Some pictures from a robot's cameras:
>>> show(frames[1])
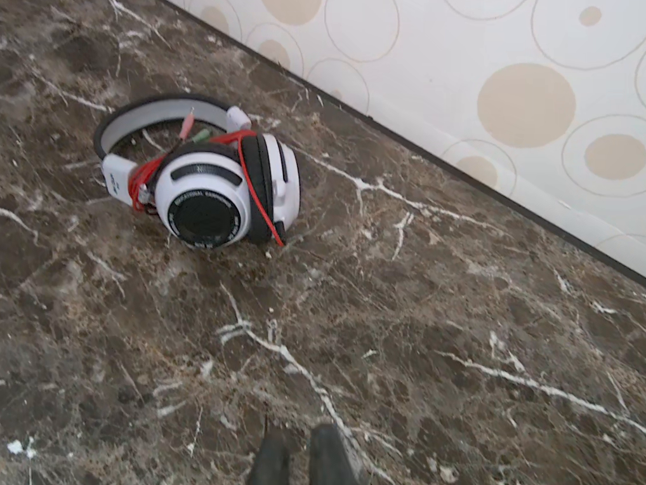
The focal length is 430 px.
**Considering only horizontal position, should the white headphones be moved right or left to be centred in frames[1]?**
right

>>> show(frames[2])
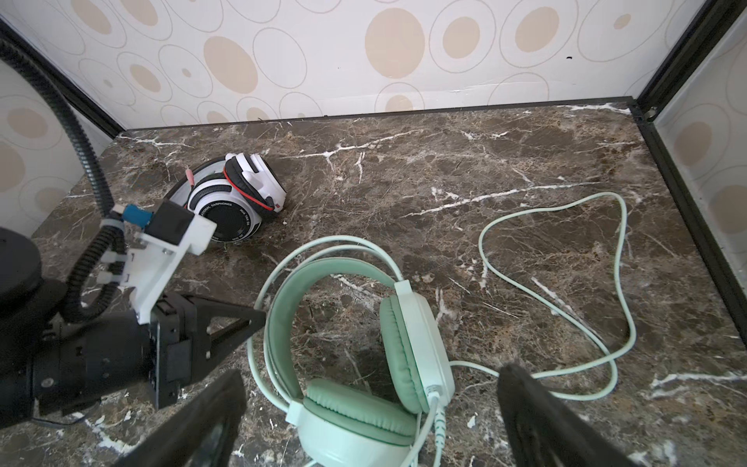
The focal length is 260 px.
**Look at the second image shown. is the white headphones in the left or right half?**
left

